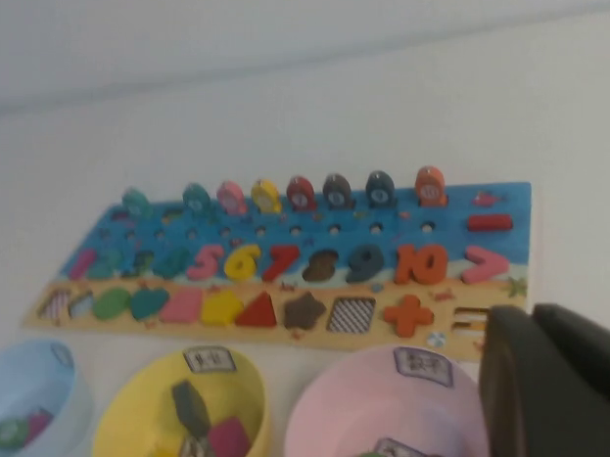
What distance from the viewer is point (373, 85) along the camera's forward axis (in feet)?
2.419

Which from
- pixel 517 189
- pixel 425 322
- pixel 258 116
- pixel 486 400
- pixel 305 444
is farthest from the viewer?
pixel 258 116

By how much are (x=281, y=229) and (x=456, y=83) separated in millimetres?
280

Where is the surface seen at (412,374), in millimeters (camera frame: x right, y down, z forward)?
(70, 95, 385)

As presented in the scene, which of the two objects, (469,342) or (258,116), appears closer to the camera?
(469,342)

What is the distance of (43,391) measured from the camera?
49.3 cm

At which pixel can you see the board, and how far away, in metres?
(504, 201), 0.508 metres

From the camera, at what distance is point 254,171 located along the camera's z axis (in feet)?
2.211

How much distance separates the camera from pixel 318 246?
1.737ft

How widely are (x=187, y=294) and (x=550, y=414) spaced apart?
480mm

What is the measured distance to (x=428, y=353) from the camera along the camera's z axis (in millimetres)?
370

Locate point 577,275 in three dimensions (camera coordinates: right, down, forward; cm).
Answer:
(19.8, 3.4, 43.7)

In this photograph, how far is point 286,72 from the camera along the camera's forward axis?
0.840 metres

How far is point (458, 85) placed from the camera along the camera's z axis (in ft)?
2.216

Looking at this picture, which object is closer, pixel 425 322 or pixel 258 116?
pixel 425 322

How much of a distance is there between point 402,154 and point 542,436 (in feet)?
1.826

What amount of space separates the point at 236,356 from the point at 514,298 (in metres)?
0.205

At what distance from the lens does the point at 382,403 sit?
398mm
